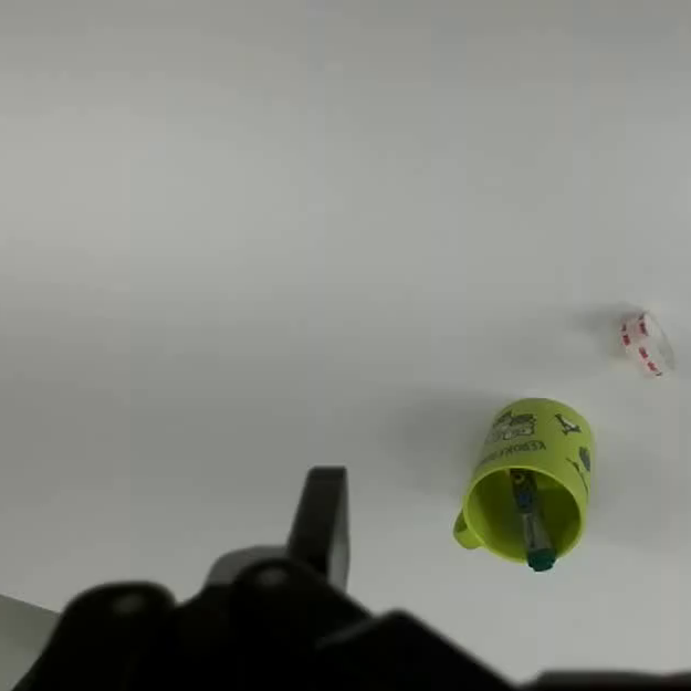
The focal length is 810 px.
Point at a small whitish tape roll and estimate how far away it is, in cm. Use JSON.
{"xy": [641, 335], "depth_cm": 54.0}
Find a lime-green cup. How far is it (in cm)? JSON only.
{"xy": [538, 440], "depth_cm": 57.0}
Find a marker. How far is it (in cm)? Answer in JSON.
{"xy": [524, 504], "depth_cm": 59.1}
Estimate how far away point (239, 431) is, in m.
0.720
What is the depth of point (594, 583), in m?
0.705
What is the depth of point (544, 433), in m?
0.580
